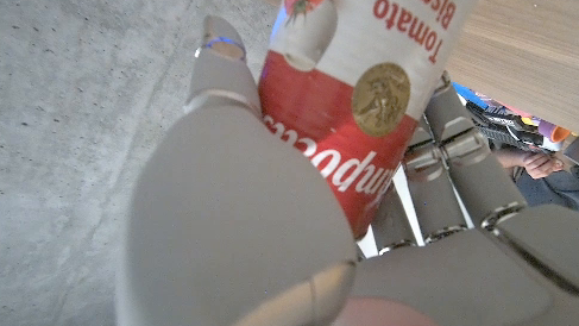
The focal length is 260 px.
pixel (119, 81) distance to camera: 0.80 meters.
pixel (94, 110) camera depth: 0.80 meters.
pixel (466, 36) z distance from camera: 0.33 meters.
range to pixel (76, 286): 1.00 meters.
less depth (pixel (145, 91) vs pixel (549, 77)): Pixel (549, 77).
